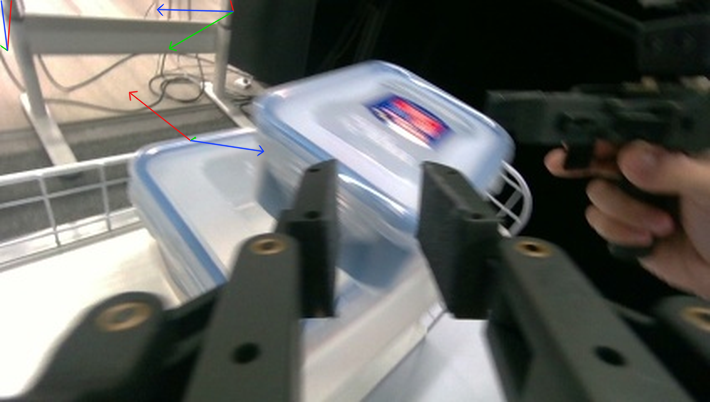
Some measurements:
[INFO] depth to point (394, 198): 150 millimetres
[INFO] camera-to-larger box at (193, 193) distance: 170 millimetres
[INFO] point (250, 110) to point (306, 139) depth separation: 1728 millimetres
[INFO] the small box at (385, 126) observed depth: 188 millimetres
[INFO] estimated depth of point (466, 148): 191 millimetres
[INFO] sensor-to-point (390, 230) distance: 144 millimetres
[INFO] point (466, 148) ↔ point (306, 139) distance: 85 millimetres
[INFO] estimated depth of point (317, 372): 188 millimetres
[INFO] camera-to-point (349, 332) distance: 210 millimetres
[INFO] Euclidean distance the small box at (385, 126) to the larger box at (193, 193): 100 millimetres
